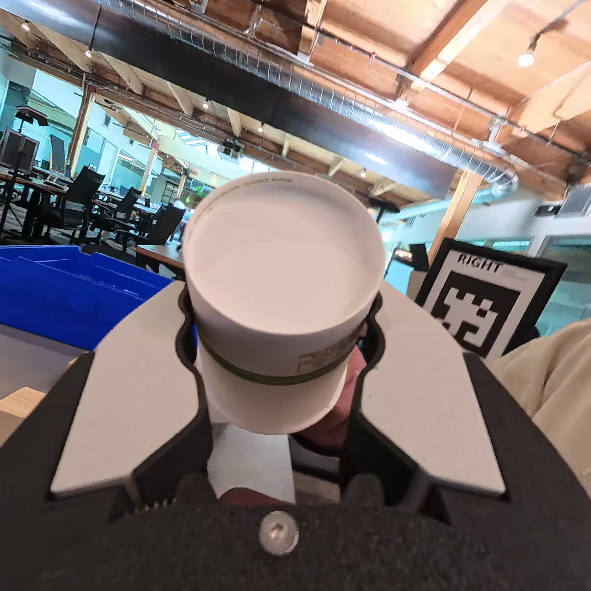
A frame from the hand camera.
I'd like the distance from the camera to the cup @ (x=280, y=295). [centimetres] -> 9.4 centimetres
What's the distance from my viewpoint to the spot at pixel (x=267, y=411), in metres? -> 0.132 metres
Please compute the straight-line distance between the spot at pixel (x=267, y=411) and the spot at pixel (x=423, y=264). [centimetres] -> 257.6 centimetres
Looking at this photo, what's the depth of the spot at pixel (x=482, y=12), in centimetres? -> 258.5 centimetres
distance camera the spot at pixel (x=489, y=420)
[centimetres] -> 7.1 centimetres
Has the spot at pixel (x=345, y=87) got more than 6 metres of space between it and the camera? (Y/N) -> N
